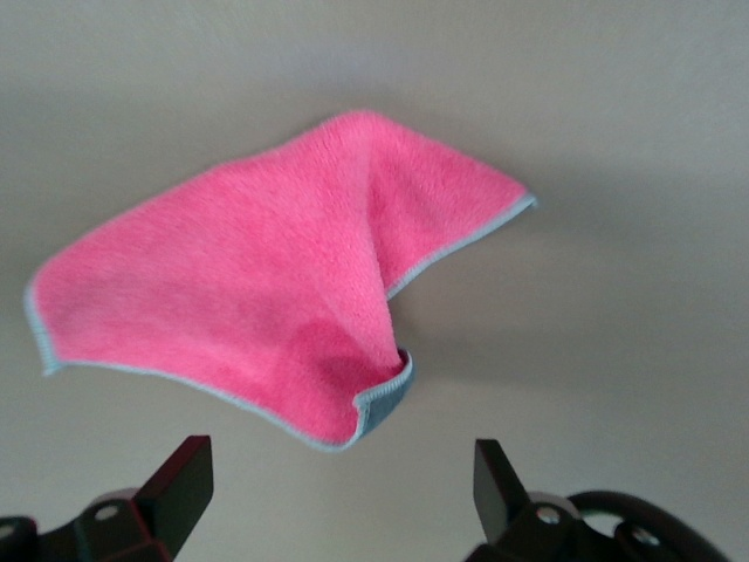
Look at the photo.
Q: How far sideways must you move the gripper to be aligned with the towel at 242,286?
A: 0.062 meters left.
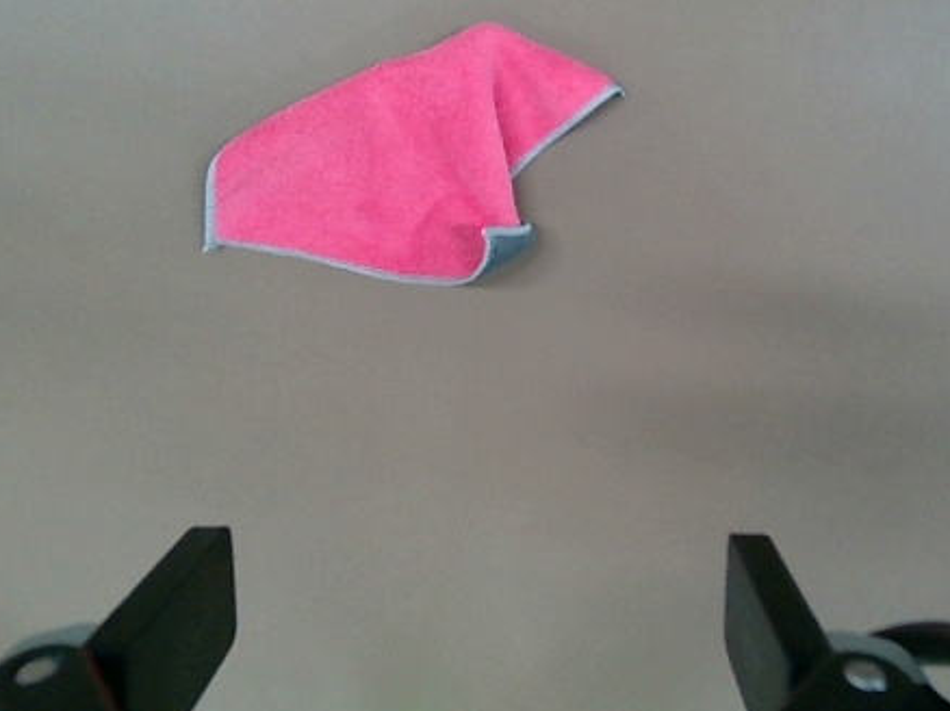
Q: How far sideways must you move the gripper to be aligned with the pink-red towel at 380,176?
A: 0.093 meters left.
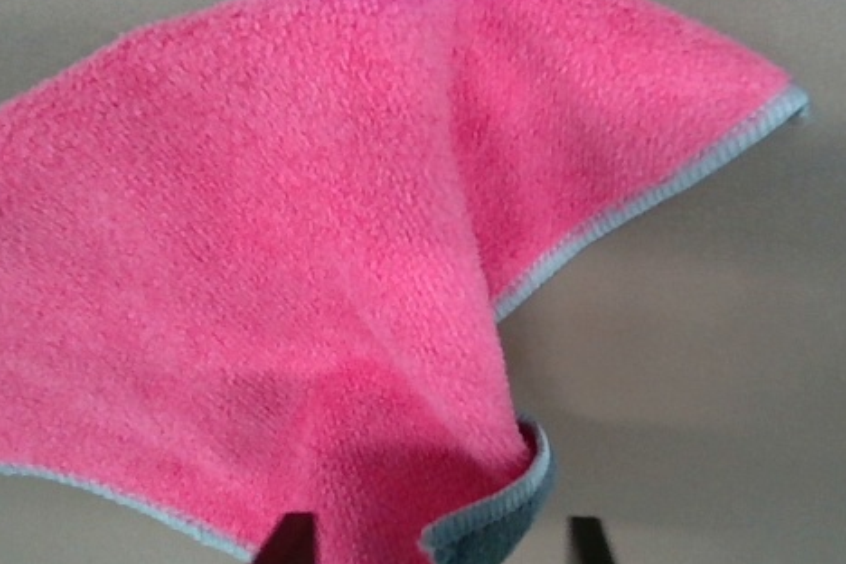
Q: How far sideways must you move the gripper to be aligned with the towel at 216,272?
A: 0.060 meters left.
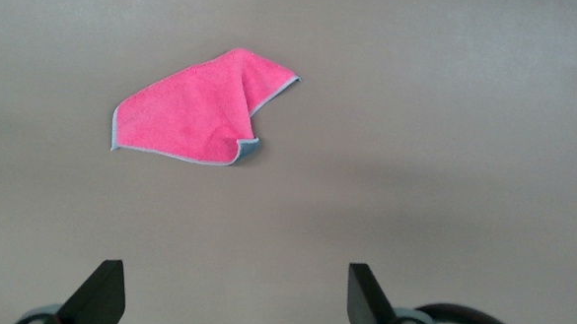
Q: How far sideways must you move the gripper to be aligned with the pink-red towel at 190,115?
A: 0.094 meters left.
